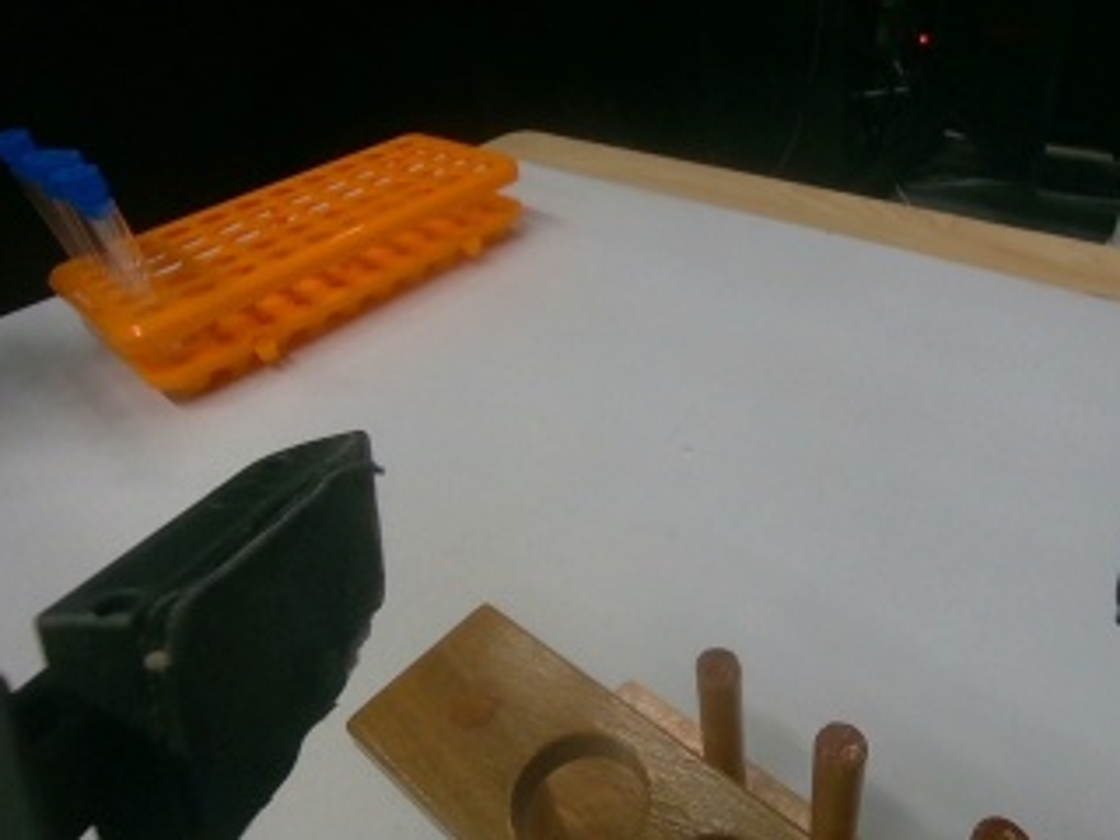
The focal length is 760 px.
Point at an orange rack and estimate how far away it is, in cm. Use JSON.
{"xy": [302, 253], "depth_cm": 40.0}
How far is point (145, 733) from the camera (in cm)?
5.6
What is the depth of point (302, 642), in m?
0.07
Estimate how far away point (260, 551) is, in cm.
6.5
